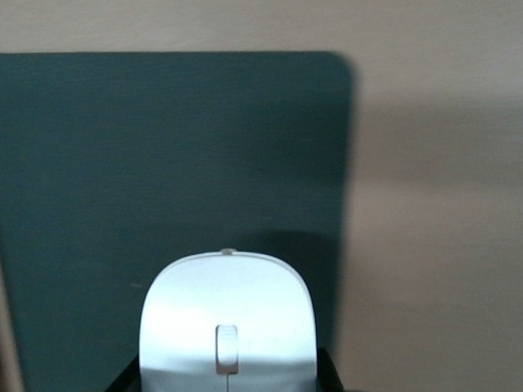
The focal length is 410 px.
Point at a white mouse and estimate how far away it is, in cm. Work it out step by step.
Location: (226, 365)
Endpoints: (140, 362), (316, 362)
Size in the image = 316 - 140 = 176 px
True size ~ 5.4 cm
Distance from the camera = focal length * true size / size in the image = 410 * 5.4 / 176 = 12.6 cm
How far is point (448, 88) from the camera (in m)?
0.15
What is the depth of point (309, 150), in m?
0.16
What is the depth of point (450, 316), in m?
0.17
